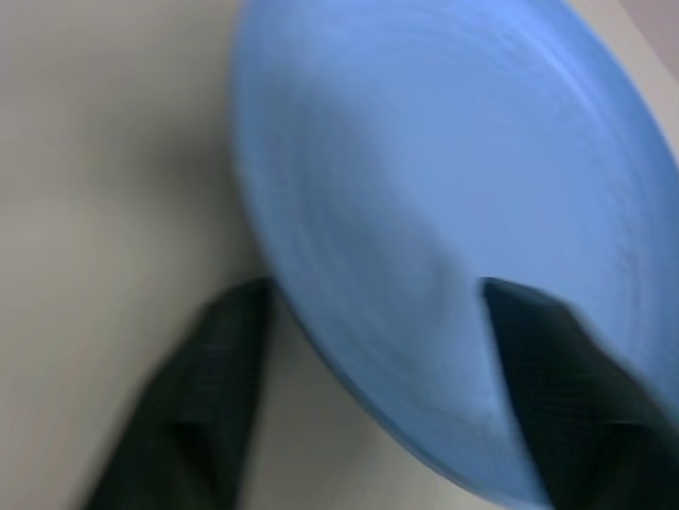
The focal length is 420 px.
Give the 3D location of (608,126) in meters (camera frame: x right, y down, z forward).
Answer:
(0.121, -0.059, 0.187)

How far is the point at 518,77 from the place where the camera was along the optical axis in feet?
0.579

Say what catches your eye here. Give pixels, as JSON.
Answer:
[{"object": "pale beige tabletop", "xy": [106, 190]}]

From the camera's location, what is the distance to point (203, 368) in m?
0.067

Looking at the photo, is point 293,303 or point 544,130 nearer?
point 293,303

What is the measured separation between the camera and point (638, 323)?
0.168 metres

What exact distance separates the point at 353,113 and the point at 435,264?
0.170ft

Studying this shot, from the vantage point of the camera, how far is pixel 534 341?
0.081m

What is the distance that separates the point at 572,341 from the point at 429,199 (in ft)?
0.226

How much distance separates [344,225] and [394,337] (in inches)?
1.26

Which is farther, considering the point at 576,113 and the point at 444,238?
the point at 576,113

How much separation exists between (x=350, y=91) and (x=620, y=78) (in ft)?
0.454

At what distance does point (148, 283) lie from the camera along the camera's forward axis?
3.40 inches

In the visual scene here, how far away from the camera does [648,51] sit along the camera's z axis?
0.283 m

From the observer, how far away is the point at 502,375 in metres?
0.093

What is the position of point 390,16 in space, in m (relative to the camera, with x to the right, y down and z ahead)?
(0.017, -0.083, 0.142)

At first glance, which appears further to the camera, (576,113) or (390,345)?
(576,113)

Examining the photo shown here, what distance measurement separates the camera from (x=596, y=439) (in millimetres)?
64
